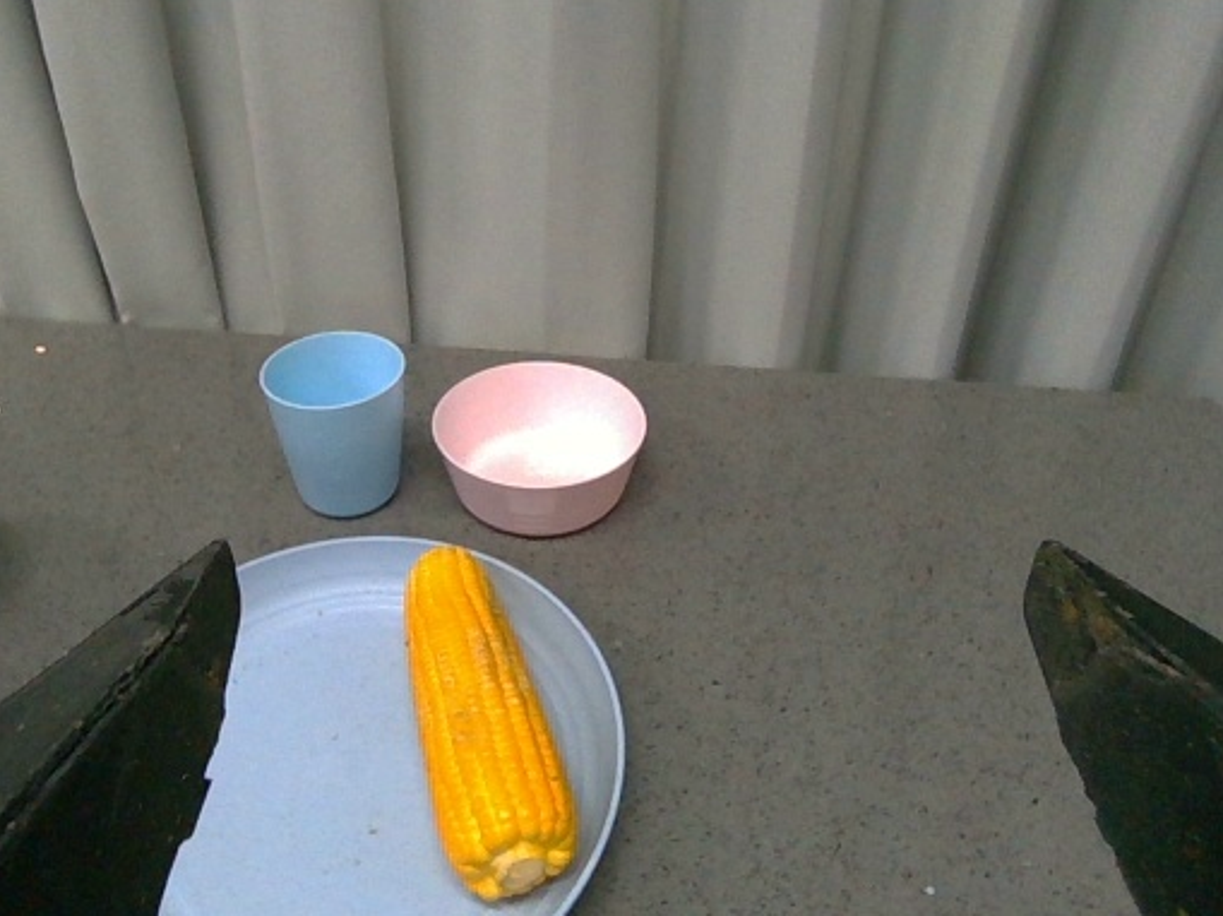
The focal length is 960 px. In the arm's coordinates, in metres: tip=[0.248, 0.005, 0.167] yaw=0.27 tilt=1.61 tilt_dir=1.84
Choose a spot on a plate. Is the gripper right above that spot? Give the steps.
Plate: at (318, 825)
Going straight down, the gripper lands: below the picture
Gap right in the picture ≈ -0.099 m
Gap up in the picture ≈ 0.166 m
Picture right, in the arm's axes = (cos(yaw), sin(yaw)) = (cos(0.27), sin(0.27)) = (0.964, 0.267)
Picture up, in the arm's axes = (-sin(yaw), cos(yaw)) = (-0.267, 0.964)
Move = gap right * picture right + gap up * picture up = -0.099 * (0.964, 0.267) + 0.166 * (-0.267, 0.964) = (-0.140, 0.134) m
Goal = tip + move = (0.248, 0.005) + (-0.140, 0.134) = (0.108, 0.139) m
Length of the move = sqrt((-0.140)^2 + 0.134^2) = 0.194 m
Lined up (within 0.02 m)? 0.194 >= 0.02, so no
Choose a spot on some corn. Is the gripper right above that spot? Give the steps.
Corn: at (503, 801)
Going straight down, the gripper lands: below the picture
Gap right in the picture ≈ -0.024 m
Gap up in the picture ≈ 0.143 m
Picture right, in the arm's axes = (cos(yaw), sin(yaw)) = (cos(0.27), sin(0.27)) = (0.964, 0.267)
Picture up, in the arm's axes = (-sin(yaw), cos(yaw)) = (-0.267, 0.964)
Move = gap right * picture right + gap up * picture up = -0.024 * (0.964, 0.267) + 0.143 * (-0.267, 0.964) = (-0.061, 0.131) m
Goal = tip + move = (0.248, 0.005) + (-0.061, 0.131) = (0.187, 0.136) m
Length of the move = sqrt((-0.061)^2 + 0.131^2) = 0.145 m
Lined up (within 0.02 m)? 0.145 >= 0.02, so no
